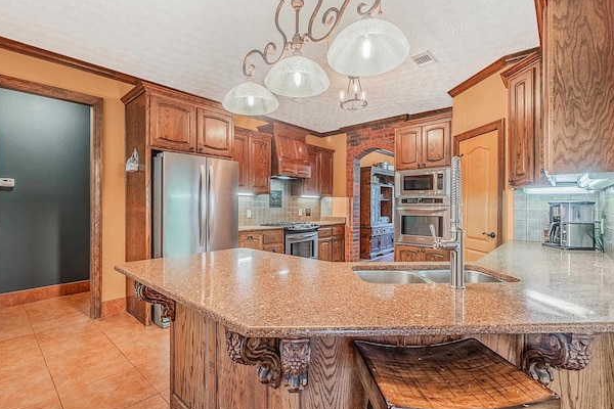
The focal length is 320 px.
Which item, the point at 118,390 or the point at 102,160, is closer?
the point at 118,390

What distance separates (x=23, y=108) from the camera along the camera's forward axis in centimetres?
371

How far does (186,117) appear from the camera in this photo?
3.36m

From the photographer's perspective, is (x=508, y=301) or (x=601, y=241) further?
(x=601, y=241)

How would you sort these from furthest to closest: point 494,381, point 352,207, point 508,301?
point 352,207, point 508,301, point 494,381

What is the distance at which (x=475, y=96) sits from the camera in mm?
3392

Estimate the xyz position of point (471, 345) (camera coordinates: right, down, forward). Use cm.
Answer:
(56, 48, 107)

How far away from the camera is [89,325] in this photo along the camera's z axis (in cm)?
304

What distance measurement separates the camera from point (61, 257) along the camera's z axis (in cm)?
405

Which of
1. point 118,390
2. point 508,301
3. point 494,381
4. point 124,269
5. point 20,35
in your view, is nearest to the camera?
point 494,381

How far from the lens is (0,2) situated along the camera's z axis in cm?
207

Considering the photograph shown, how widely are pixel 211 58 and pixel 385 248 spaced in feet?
18.4

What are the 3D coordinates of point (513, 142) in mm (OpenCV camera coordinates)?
(1614, -484, 2494)

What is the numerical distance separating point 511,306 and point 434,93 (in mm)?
3321

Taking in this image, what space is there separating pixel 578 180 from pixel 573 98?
977 millimetres

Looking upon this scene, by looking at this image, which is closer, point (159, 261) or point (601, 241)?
point (159, 261)

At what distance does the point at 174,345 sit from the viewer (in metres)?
1.71

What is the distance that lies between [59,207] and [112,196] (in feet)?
4.63

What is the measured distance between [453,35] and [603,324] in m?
2.34

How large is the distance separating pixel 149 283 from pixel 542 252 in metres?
2.52

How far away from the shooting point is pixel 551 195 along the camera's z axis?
2.77m

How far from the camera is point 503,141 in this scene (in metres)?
3.03

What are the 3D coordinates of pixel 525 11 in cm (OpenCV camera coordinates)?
(150, -132, 219)
